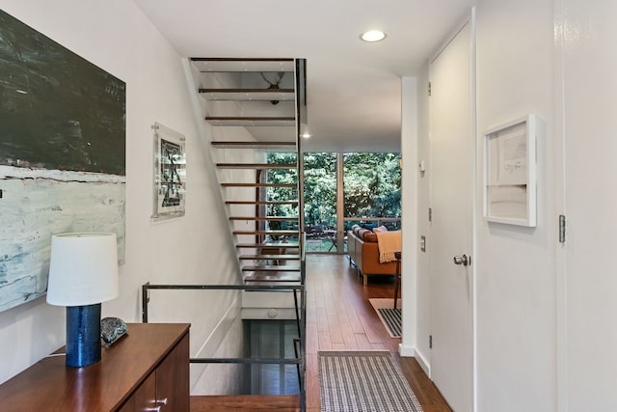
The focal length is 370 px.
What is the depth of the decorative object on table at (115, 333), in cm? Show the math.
Opposite edges: (109, 316), (109, 346)
Actual span ≈ 11.1 cm
Span in pixels = 346 − 316 = 30 px
Depth = focal length × actual span ÷ span in pixels = 370 × 11.1 ÷ 30 = 136.9 cm
